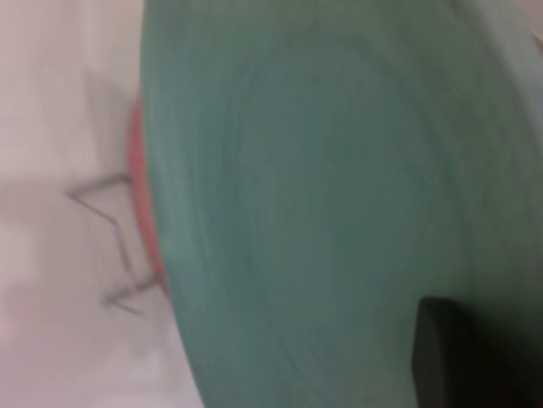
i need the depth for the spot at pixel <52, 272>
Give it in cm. 37.5 cm.
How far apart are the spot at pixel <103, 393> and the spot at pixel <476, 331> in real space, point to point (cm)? 34.8 cm.
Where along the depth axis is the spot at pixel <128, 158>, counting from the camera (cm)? 40.1 cm.
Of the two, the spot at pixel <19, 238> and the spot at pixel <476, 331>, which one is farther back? The spot at pixel <19, 238>.
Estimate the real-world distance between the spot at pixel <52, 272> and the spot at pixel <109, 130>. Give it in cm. 11.2 cm.
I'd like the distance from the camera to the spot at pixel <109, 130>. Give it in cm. 39.3 cm.
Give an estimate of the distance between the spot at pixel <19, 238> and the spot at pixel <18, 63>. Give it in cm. 12.2 cm.
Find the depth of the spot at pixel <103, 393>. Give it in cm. 39.6 cm.
